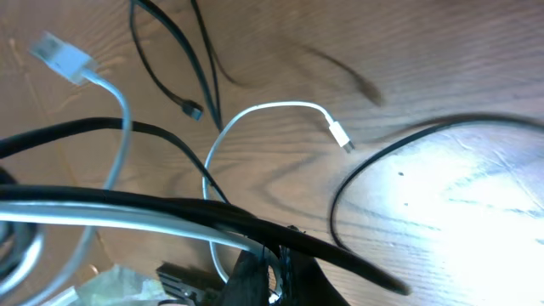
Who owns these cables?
The photo doesn't show who owns them, so I can't tell.
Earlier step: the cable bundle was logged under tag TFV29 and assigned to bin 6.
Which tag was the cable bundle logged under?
The cable bundle was logged under tag TFV29.
Determine the distance from the small black plug seen at 195,110 to point 318,235. [centimetres] Number only.
21.3
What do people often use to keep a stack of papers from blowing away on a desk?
A paperweight
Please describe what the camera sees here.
Several black and white cables are spread and looped over a brown wooden surface, some ending in small plugs. A dark gripper reaches in from the bottom edge, and bright light reflects off the wood on the right.
Next, the distance between point 69,245 and point 246,13. [centimetres] Number only.
84.1
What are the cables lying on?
A brown wooden surface
